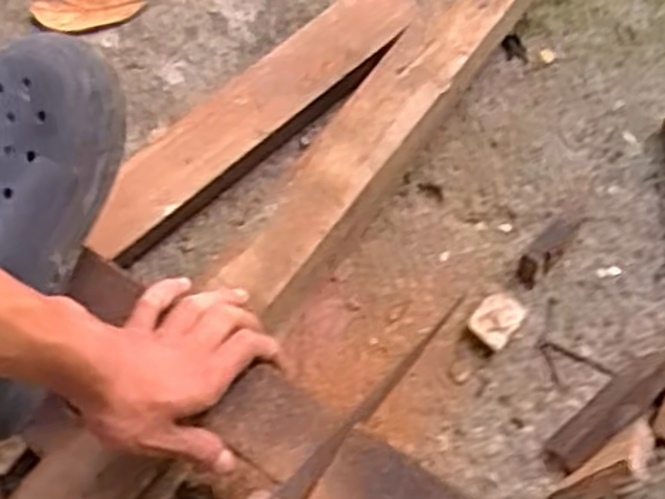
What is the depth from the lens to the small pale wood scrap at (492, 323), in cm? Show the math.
Edge pixels: (514, 298), (479, 343)
Real span across the view ≈ 4.3 cm
Span in pixels = sqrt((514 - 479)^2 + (343 - 298)^2) = 57 px
Focal length ≈ 900 px
Depth = focal length * real span / span in pixels = 900 * 4.3 / 57 = 67.9 cm
